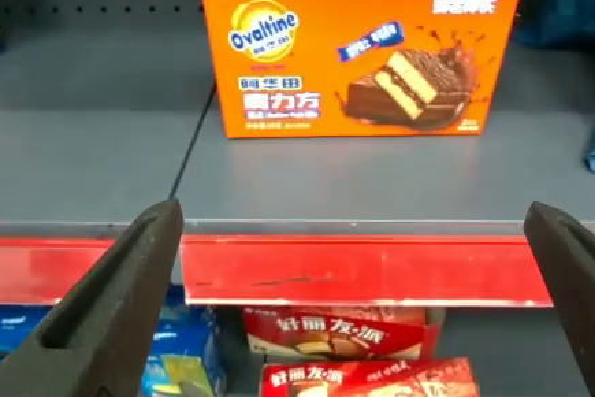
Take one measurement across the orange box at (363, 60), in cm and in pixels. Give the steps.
Physical size ≈ 17.9 cm
Opposite edges: (212, 60), (502, 60)
Size in pixels = 502 - 212 = 290 px
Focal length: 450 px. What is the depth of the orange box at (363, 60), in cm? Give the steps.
Distance = focal length * physical size / size in pixels = 450 * 17.9 / 290 = 27.8 cm
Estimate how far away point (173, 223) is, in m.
0.116
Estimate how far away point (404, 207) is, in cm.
26.2
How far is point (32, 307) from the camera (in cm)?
57.1
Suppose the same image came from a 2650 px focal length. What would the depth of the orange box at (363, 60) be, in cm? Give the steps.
Distance = focal length * physical size / size in pixels = 2650 * 17.9 / 290 = 163.6 cm
